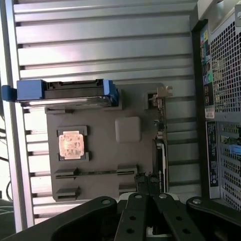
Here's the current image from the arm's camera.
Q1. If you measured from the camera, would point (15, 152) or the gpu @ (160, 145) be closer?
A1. the gpu @ (160, 145)

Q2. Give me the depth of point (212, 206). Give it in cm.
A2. about 9.2 centimeters

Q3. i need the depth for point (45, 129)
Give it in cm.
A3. about 37.8 centimeters

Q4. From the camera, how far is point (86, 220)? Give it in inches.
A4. about 3.5 inches

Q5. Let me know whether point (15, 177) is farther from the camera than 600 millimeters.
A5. no

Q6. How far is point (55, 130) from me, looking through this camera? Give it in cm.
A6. about 36.0 centimeters

